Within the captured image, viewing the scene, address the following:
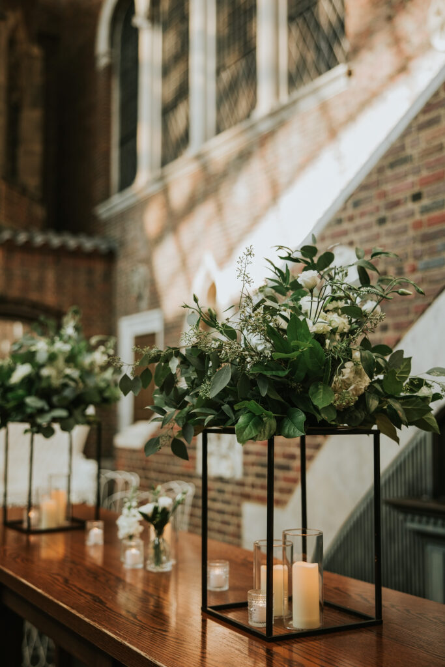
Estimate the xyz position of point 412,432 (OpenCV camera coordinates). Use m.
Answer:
(1.05, 0.54, 4.05)

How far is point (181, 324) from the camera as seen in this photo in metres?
7.30

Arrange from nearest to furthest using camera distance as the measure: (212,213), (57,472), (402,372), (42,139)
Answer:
(402,372), (57,472), (212,213), (42,139)

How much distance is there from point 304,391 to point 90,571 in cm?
108

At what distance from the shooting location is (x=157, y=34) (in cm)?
874

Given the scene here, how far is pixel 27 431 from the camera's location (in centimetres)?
294

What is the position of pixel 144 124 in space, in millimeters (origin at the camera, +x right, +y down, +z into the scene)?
(-923, -2494, 8734)

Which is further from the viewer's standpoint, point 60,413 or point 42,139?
point 42,139

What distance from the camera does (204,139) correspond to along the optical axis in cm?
746

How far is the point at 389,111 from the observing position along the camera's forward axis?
488 centimetres

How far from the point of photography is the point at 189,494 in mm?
6625

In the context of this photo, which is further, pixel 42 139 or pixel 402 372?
pixel 42 139

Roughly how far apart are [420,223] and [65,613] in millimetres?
3221

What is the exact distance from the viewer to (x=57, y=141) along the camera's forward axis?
37.7 feet

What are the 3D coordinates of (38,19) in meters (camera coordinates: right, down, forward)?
(-2.85, -4.87, 11.37)

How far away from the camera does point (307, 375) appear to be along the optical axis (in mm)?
1600

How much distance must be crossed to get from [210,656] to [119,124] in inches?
357

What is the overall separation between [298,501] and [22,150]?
7.49 meters

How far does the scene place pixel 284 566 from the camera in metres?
1.62

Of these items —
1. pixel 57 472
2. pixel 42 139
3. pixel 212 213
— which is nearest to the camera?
pixel 57 472

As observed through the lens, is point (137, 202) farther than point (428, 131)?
Yes

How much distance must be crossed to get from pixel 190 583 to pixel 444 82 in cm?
333

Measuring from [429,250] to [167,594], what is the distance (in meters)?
2.87
